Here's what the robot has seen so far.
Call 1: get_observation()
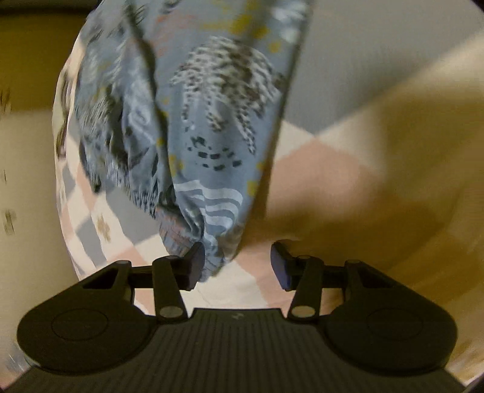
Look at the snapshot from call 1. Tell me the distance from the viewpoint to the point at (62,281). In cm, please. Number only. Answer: 139.5
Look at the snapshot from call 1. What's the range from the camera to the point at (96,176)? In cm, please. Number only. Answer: 27.3
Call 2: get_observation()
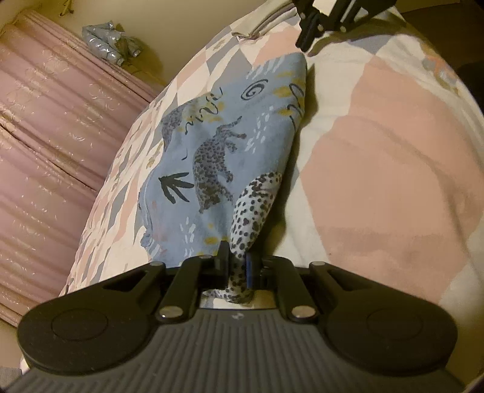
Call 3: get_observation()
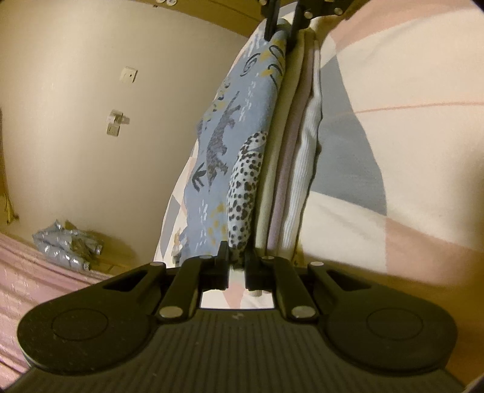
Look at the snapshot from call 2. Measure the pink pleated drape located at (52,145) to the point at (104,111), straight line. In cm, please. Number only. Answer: 60.1
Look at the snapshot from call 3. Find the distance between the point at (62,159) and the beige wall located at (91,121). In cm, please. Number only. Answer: 41.7
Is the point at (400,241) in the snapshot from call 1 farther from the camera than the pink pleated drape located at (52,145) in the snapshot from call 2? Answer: No.
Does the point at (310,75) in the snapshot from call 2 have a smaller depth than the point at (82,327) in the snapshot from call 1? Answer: No.
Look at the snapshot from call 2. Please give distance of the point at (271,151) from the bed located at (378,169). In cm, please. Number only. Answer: 7.0
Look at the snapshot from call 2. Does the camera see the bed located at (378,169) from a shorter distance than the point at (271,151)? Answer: Yes.
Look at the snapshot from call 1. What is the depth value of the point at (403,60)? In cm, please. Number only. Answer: 7.0
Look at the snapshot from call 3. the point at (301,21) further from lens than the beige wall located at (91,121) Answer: No.
